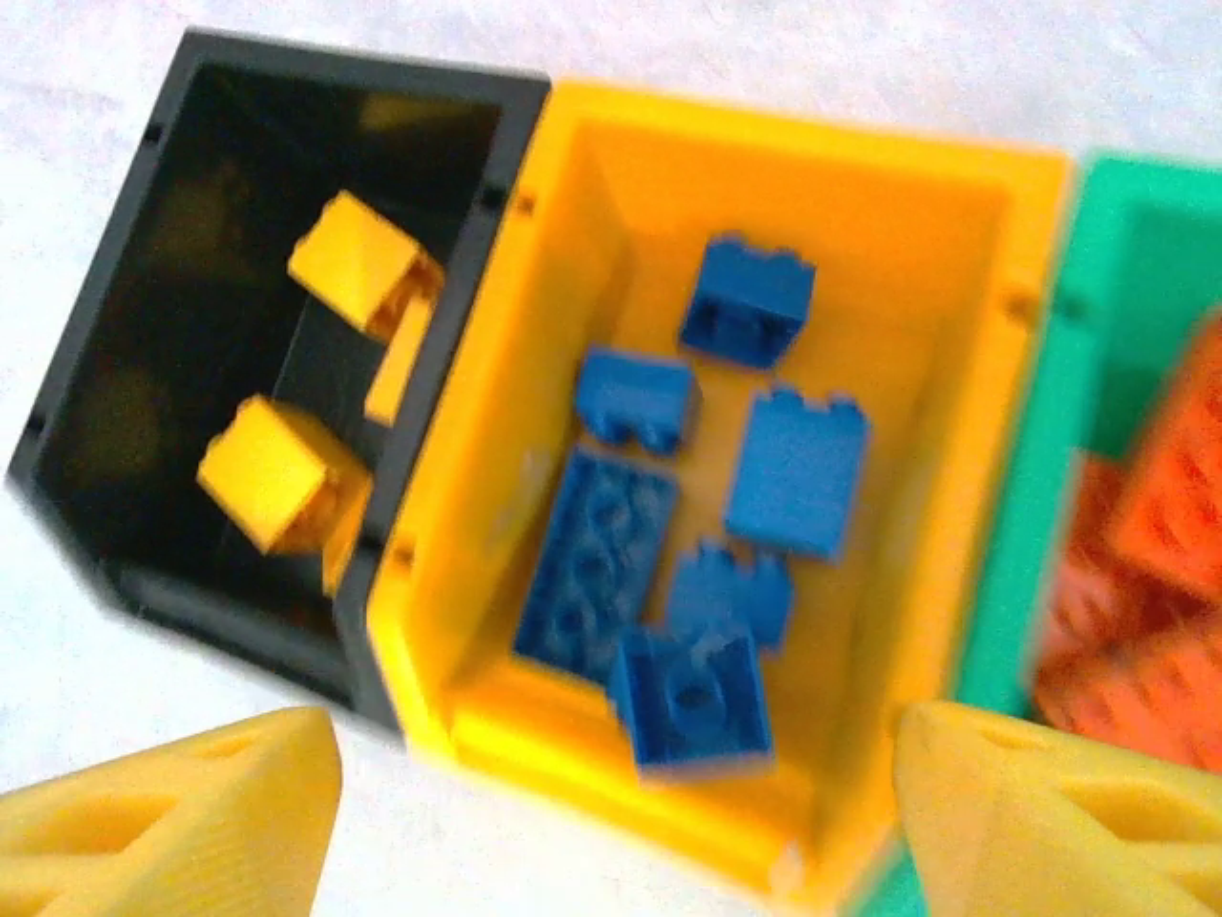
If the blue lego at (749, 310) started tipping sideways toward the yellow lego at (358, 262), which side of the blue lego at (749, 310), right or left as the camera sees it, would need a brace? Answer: left
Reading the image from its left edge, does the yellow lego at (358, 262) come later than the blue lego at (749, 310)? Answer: no
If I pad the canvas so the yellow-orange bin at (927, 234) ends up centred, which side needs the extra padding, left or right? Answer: right
